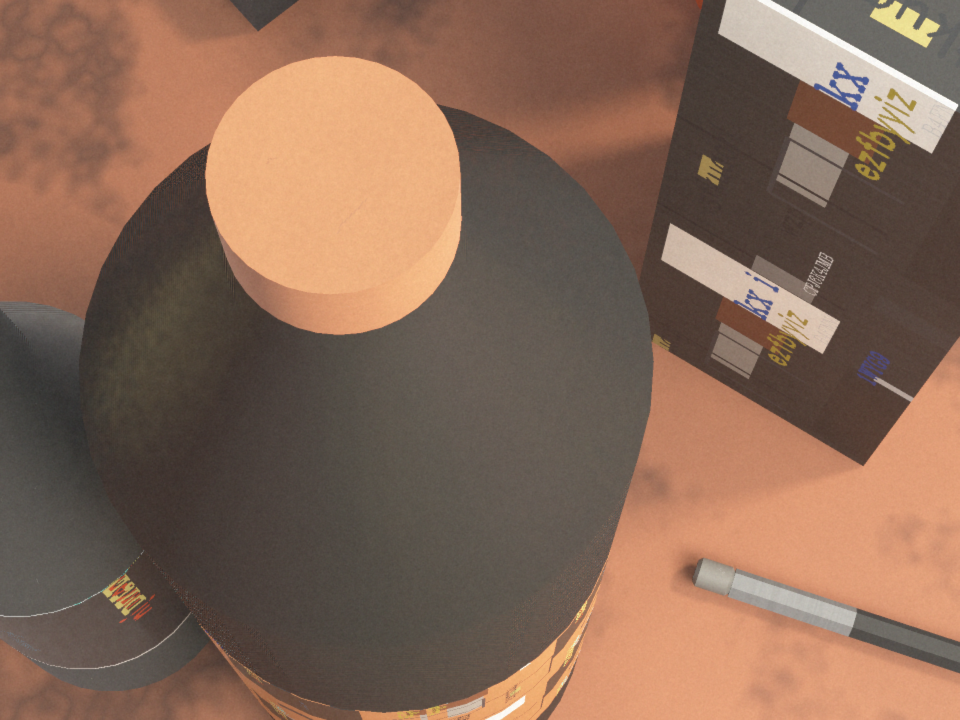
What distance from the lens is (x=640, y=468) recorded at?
560 millimetres

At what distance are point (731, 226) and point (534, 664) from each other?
12.0cm

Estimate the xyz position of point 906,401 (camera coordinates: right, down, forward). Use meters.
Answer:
(0.100, 0.010, 0.499)

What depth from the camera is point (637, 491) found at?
55.8 cm

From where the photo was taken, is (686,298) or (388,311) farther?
(686,298)

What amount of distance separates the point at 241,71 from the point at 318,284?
1.167 ft

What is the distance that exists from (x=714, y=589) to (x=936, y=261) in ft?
0.49

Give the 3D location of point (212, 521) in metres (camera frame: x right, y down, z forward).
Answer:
(-0.038, 0.023, 0.302)

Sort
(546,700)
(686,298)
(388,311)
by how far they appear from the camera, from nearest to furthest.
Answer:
1. (388,311)
2. (546,700)
3. (686,298)

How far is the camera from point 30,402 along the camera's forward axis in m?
0.37

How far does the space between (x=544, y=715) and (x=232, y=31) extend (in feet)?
0.70

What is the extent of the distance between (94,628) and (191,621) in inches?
2.25

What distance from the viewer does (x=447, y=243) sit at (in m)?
0.26

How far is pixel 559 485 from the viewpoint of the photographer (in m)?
0.31

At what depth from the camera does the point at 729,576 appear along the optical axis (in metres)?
0.54

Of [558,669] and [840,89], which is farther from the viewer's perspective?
[558,669]

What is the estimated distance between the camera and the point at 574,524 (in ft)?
1.03

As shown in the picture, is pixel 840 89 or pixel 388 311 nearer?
pixel 388 311

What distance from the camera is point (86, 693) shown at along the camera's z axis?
54.3cm

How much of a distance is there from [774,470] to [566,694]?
81 mm

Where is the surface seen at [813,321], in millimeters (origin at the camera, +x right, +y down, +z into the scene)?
(76, -9, 488)

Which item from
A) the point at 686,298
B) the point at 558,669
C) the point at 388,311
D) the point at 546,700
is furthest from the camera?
the point at 686,298

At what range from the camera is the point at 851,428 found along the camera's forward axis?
1.766ft
